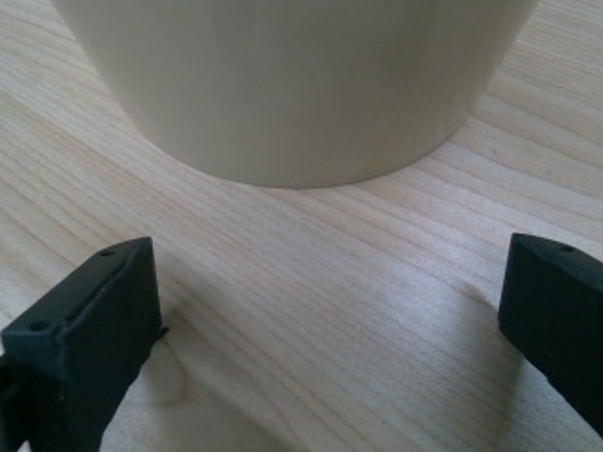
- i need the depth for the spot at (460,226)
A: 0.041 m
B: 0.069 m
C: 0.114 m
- C
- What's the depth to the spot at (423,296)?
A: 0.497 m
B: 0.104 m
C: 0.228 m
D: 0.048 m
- B
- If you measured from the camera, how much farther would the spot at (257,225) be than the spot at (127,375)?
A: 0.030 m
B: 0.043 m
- B
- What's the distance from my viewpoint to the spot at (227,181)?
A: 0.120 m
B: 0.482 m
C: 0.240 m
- A
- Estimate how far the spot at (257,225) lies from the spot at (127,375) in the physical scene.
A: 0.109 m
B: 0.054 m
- B
